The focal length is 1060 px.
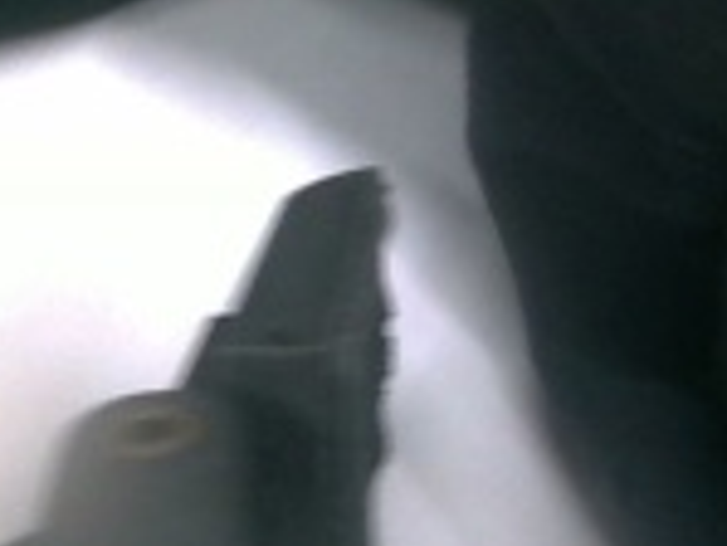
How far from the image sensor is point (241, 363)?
0.073m

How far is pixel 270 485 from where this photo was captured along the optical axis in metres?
0.075

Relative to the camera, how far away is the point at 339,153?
15.1 cm

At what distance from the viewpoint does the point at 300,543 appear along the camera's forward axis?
0.244 feet

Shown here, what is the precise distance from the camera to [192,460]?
6.7 centimetres

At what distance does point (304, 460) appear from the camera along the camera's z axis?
0.243ft
